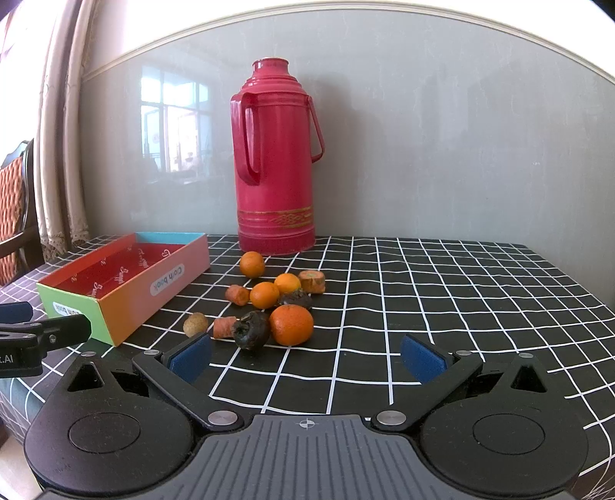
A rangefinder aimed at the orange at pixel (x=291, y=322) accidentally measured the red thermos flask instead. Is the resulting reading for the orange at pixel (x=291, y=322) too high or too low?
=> too high
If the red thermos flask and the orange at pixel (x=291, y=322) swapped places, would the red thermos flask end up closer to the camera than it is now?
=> yes
